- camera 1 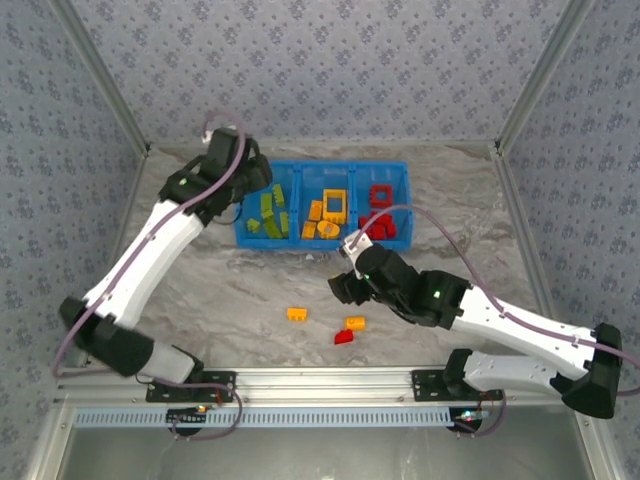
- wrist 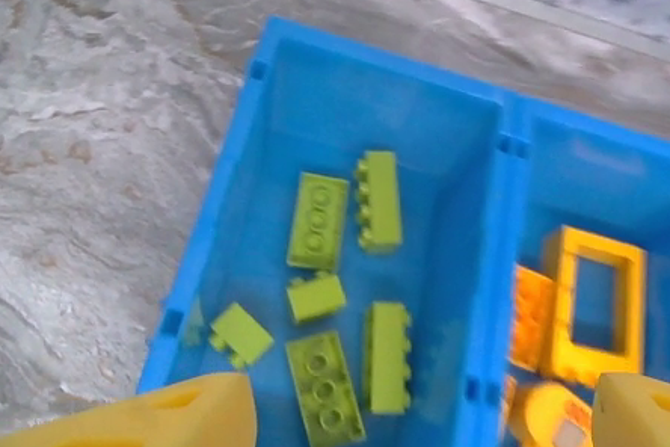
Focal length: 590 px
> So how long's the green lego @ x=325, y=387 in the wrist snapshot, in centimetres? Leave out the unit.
6.2
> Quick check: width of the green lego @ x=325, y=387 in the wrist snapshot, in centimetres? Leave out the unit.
3.1
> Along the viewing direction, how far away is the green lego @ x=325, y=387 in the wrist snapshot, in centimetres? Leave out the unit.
34.9
